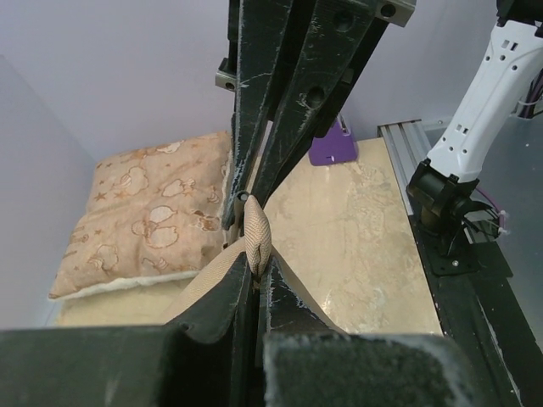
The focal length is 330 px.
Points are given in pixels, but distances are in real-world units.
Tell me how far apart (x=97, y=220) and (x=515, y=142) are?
863 mm

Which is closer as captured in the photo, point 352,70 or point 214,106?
point 352,70

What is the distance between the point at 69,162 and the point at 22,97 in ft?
0.535

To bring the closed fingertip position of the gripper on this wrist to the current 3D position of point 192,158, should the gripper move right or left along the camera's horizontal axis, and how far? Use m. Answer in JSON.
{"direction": "left", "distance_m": 0.173}

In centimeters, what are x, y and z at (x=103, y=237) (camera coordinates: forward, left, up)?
(63.1, 33.2, -6.1)

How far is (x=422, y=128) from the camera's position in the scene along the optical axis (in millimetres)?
753

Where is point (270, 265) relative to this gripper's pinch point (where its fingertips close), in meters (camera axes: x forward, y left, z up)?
(-0.024, -0.006, 0.002)

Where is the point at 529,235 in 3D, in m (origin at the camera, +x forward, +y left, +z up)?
(0.539, -0.416, -0.048)

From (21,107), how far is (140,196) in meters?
0.312

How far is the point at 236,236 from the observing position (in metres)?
0.176

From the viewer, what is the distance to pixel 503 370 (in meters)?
0.433

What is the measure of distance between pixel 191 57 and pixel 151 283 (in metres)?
0.454

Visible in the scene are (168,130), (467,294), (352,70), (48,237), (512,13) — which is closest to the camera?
(352,70)

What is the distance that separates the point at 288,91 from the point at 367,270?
0.483 meters

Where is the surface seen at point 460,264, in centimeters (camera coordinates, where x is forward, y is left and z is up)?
(53.0, -29.6, -9.5)

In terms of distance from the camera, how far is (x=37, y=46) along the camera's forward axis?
2.133 feet

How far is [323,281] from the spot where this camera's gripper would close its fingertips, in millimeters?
451

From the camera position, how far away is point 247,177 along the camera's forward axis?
160 mm

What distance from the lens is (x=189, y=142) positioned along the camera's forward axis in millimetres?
742

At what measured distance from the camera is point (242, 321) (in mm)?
79

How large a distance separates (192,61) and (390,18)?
621 mm

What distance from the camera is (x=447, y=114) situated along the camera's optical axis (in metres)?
0.759

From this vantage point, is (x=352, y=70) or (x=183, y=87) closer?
(x=352, y=70)

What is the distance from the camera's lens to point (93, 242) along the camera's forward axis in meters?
0.628

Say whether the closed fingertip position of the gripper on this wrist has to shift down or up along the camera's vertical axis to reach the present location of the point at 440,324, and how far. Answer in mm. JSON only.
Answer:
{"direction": "down", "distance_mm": 153}

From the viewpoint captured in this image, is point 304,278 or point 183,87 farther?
point 183,87

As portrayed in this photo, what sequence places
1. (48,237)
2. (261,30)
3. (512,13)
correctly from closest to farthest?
(261,30) < (512,13) < (48,237)
